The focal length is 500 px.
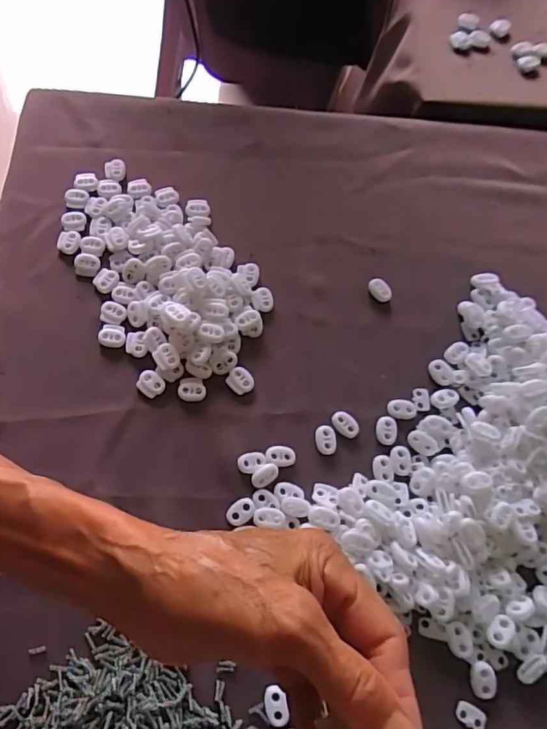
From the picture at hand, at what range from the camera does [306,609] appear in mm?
182

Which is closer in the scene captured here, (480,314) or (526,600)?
(526,600)

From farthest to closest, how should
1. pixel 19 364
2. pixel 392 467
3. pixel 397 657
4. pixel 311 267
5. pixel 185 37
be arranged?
1. pixel 185 37
2. pixel 311 267
3. pixel 392 467
4. pixel 19 364
5. pixel 397 657

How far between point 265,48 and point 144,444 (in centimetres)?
70.5

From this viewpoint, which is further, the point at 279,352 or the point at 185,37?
the point at 185,37

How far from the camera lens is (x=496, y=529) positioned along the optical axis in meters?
0.392

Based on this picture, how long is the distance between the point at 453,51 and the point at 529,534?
0.472 m

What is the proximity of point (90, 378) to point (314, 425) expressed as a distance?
184mm

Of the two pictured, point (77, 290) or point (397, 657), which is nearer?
point (397, 657)

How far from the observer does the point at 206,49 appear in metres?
0.795

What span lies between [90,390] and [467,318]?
1.060ft

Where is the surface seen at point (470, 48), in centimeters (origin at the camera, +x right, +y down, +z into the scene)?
(19.0, -32.9, 57.3)

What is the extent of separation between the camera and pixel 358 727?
0.179 metres

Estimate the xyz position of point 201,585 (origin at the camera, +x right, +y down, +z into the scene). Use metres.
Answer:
(-0.030, 0.082, 0.183)

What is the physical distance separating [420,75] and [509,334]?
0.954 feet

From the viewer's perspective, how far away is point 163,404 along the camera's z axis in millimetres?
388

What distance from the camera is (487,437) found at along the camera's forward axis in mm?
413

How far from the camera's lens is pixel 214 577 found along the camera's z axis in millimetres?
184

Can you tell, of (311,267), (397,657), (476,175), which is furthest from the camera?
(476,175)

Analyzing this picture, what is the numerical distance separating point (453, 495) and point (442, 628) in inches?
3.58

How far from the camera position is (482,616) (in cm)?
38.0

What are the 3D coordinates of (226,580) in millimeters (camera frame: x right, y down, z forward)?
(-21, 80, 185)

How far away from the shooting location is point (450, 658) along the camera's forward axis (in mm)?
375
